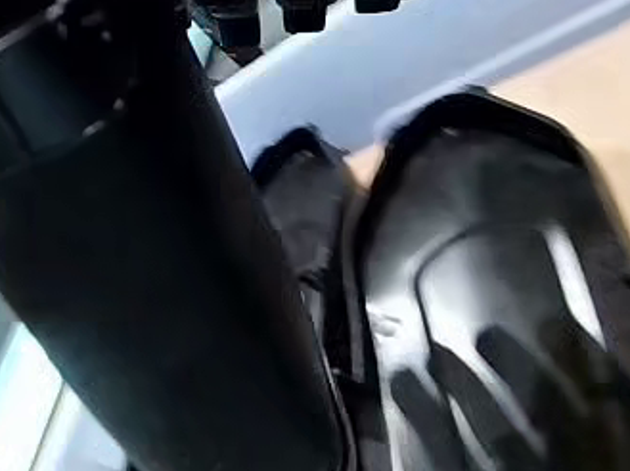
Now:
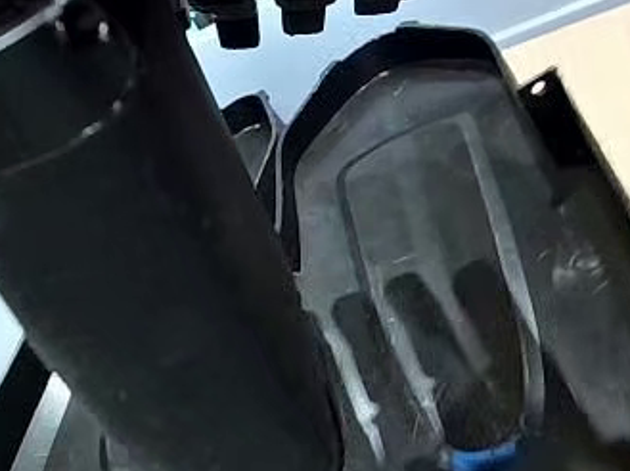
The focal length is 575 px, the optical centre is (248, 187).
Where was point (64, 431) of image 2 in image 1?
out of view
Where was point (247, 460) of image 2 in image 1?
on the gripper
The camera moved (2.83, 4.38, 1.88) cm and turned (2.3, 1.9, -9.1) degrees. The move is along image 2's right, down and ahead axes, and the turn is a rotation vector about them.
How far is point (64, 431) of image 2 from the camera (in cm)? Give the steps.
In image 1: out of view, so can't triangulate
Depth ≈ 30.9 cm
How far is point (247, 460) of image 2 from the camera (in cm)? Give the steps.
In image 1: it moves with the camera, so can't triangulate
Depth ≈ 8.1 cm
